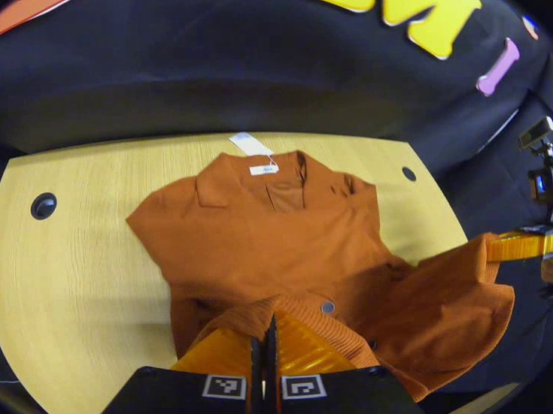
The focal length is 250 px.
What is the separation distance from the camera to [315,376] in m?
0.06

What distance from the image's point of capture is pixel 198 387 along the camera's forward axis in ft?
0.17

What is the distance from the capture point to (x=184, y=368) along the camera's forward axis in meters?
0.07

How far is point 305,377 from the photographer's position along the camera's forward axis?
0.202 ft

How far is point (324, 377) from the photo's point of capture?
6.1 centimetres

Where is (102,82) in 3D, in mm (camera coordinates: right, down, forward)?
(-227, -193, 215)

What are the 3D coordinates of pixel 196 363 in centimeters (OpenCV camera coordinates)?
(-3.1, 7.1, 7.3)

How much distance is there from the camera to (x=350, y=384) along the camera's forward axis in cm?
5.6

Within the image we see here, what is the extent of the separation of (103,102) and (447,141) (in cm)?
70.5

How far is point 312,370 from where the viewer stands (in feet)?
0.23

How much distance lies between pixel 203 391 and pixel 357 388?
49mm

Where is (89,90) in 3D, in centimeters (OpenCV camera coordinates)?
(-25.1, -18.5, 21.4)

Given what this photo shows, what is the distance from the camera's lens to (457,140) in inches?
17.79

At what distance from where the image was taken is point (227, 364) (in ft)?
0.24
